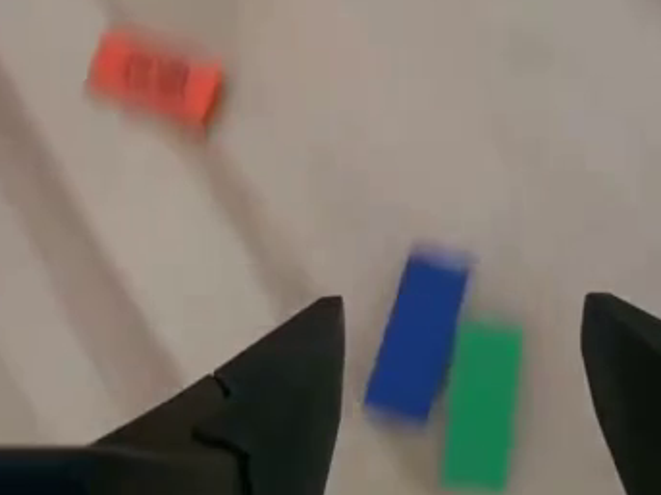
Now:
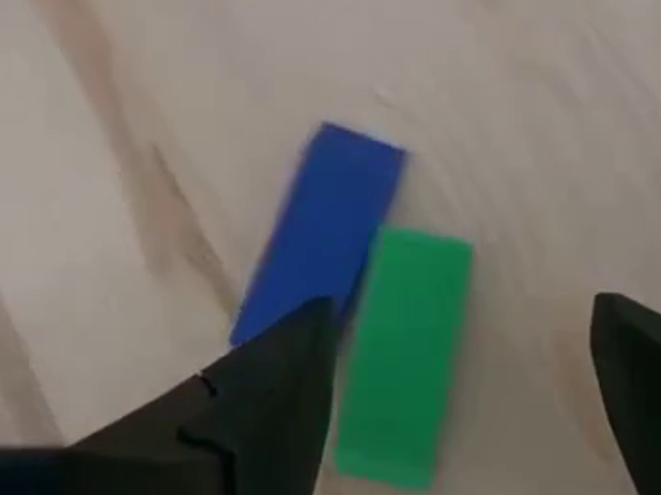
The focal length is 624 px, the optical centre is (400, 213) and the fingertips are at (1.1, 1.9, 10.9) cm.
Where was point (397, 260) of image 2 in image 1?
[470, 345]
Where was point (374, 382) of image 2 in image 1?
[461, 429]
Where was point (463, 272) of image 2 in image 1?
[518, 354]
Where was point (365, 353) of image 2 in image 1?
[453, 412]
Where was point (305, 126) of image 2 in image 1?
[401, 252]
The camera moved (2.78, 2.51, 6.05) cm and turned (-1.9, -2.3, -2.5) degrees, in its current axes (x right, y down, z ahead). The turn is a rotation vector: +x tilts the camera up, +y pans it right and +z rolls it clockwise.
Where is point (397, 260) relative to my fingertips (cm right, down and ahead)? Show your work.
Match in image 1: (470, 345)
Lens distortion: small
Without the rotation = (470, 345) rotated by (1.9, 2.3, 2.5) degrees = (490, 328)
Parallax in x = 490 - 397 = 93 px
Pixels from centre = 490 - 400 = 90 px
Depth = (focal length * move right - pixels from centre * move ahead) / parallax = (624 * 2.78 - 90 * 6.05) / 93 = (1734.72 - 544.5) / 93 = 1190.22 / 93 = 12.8 cm
Right of the camera = (x - centre x) * depth / focal length = (397 - 400) * 12.8 / 624 = -0.1 cm
Down from the camera = (y - centre y) * depth / focal length = (260 - 213) * 12.8 / 624 = 1.0 cm
Offset = (right, down, depth) - fingertips = (-0.1, 1.0, 12.8) - (1.1, 1.9, 10.9) = (-1.2, -0.9, 1.9) cm
Is that point where the fingertips would close? no
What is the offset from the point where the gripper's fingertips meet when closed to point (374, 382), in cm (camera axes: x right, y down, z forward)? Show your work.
Match in image 1: (461, 429)
Lens distortion: small
Without the rotation = (461, 429) rotated by (1.9, 2.3, 2.5) degrees = (477, 410)
Parallax in x = 477 - 374 = 103 px
Pixels from centre = 477 - 400 = 77 px
Depth = (focal length * move right - pixels from centre * move ahead) / parallax = (624 * 2.78 - 77 * 6.05) / 103 = (1734.72 - 465.85) / 103 = 1268.87 / 103 = 12.3 cm
Right of the camera = (x - centre x) * depth / focal length = (374 - 400) * 12.3 / 624 = -0.5 cm
Down from the camera = (y - centre y) * depth / focal length = (382 - 213) * 12.3 / 624 = 3.3 cm
Offset = (right, down, depth) - fingertips = (-0.5, 3.3, 12.3) - (1.1, 1.9, 10.9) = (-1.6, 1.4, 1.4) cm
Is that point where the fingertips would close? no
